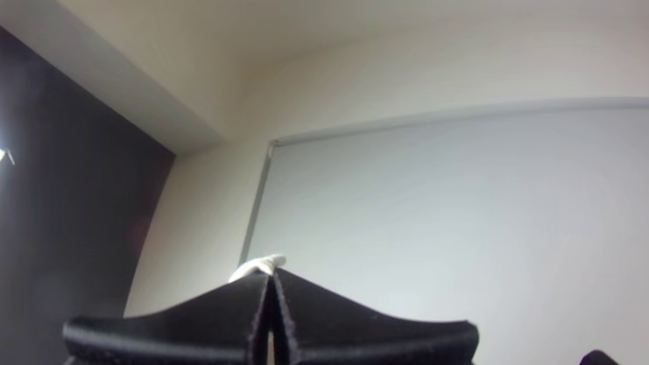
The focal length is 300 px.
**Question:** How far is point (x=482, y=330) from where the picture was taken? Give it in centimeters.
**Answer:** Estimated at 49.1 cm.

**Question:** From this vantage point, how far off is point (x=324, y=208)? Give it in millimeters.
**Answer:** Depth: 826 mm.

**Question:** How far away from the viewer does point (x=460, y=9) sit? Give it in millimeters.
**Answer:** That's 851 mm.

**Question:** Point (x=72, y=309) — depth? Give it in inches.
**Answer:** It's about 28.7 in away.

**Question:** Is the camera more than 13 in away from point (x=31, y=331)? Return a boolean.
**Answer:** true

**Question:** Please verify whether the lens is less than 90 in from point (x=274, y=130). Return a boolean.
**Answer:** true

